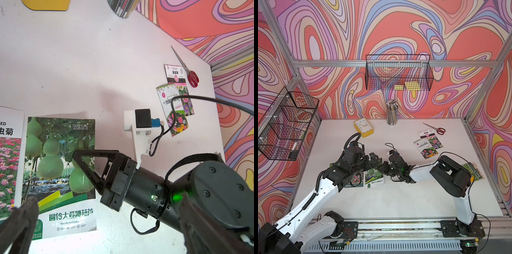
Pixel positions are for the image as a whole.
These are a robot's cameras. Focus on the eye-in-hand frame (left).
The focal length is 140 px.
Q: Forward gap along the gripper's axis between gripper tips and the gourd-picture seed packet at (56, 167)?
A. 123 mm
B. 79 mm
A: A. 123 mm
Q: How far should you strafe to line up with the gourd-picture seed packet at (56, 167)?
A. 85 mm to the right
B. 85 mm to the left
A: B. 85 mm to the left
